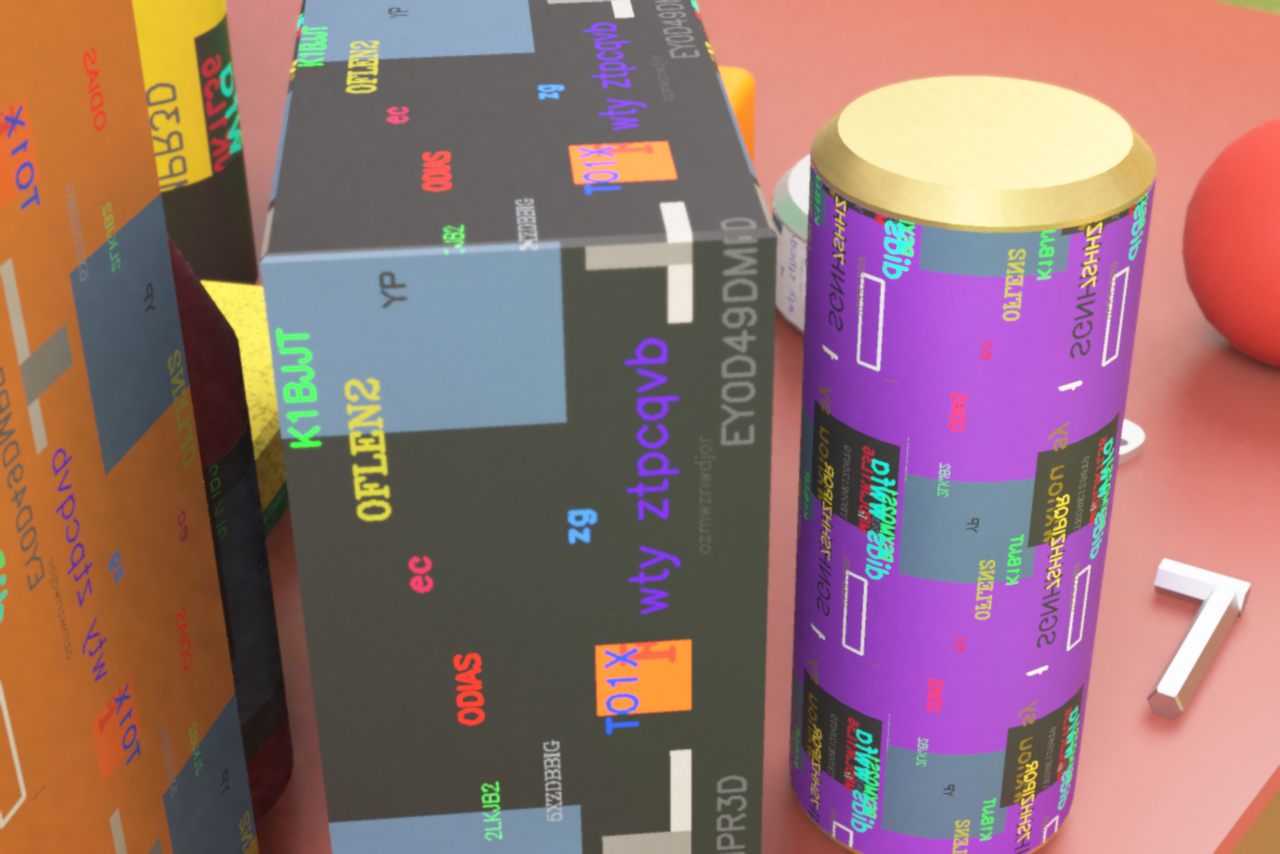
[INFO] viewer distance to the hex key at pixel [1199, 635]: 405 mm
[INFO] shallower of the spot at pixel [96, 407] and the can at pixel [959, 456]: the spot at pixel [96, 407]
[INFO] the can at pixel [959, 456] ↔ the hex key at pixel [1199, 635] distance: 124 mm
